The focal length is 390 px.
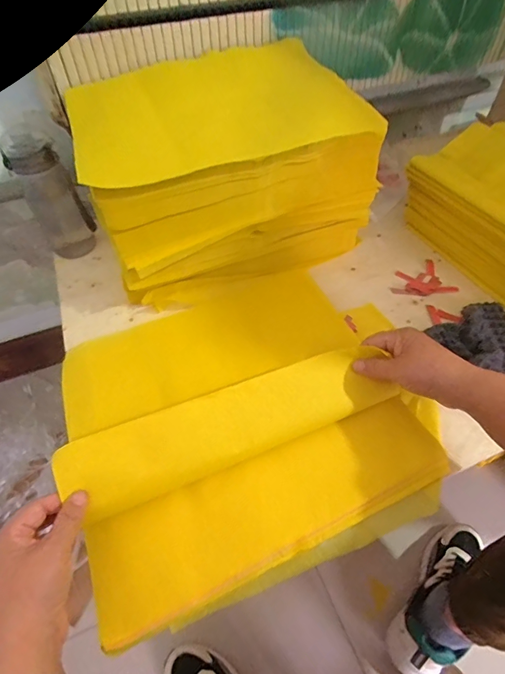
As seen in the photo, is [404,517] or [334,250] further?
[334,250]

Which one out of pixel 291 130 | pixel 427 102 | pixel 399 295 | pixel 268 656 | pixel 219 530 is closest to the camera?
pixel 219 530

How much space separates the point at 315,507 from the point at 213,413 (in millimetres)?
135

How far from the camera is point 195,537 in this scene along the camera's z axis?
363mm

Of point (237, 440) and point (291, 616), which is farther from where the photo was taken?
point (291, 616)

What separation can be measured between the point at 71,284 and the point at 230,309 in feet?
0.88

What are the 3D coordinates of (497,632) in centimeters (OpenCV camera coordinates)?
(32.3, 38.9, 51.4)

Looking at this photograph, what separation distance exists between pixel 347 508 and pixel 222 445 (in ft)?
0.45

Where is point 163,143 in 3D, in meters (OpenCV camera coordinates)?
(-0.106, -0.230, 0.466)

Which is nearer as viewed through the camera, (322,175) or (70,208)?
(322,175)

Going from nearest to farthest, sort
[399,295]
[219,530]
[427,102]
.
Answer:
1. [219,530]
2. [399,295]
3. [427,102]

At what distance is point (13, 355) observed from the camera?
1002 mm

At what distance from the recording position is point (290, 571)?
36.8 centimetres

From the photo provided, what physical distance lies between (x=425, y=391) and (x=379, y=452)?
8.5cm

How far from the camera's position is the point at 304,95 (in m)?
0.50

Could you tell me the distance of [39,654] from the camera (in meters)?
0.27

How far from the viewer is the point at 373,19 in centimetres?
67.8

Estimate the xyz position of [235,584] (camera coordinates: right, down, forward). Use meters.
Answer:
(-0.016, 0.221, 0.349)

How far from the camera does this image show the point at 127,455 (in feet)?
1.21

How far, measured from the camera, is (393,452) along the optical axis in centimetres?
41.6

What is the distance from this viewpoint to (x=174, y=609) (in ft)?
1.10

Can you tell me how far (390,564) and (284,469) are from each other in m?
0.48

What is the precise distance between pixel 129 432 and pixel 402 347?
0.937ft
